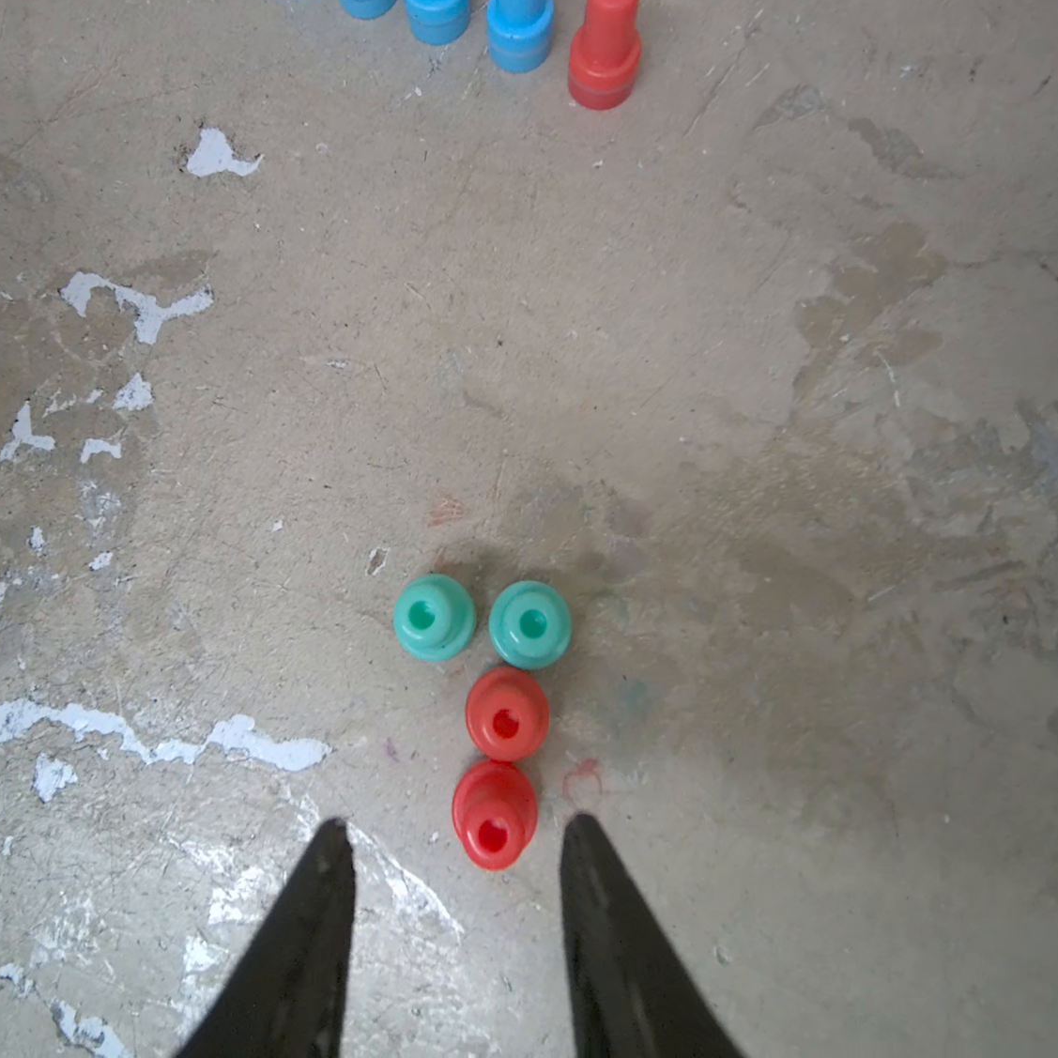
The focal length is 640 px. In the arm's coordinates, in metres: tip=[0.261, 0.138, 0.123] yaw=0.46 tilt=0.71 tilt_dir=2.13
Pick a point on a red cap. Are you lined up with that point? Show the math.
Red cap: pixel (603, 51)
Spot straight below the gripper: (483, 756)
Offset right in the image ≈ 0.046 m
Offset up in the image ≈ 0.225 m
Image right, in the arm's axes = (cos(yaw), sin(yaw)) = (cos(0.46), sin(0.46)) = (0.896, 0.444)
Image up, in the arm's axes = (-sin(yaw), cos(yaw)) = (-0.444, 0.896)
Move = offset right × image right + offset up × image up = 0.046 × (0.896, 0.444) + 0.225 × (-0.444, 0.896) = (-0.059, 0.222) m
Target = tip + move = (0.261, 0.138) + (-0.059, 0.222) = (0.202, 0.360) m
Distance to move = √((-0.059)² + 0.222²) = 0.230 m
Lined up (within 0.02 m)? 0.230 ≥ 0.02, so no
